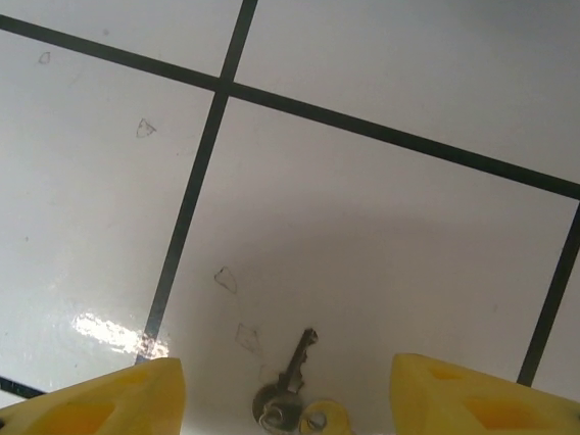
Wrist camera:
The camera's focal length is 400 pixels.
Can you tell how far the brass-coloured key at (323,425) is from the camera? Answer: 0.108 meters
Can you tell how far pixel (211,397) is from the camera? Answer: 0.110 meters
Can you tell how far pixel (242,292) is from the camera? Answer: 0.109 meters
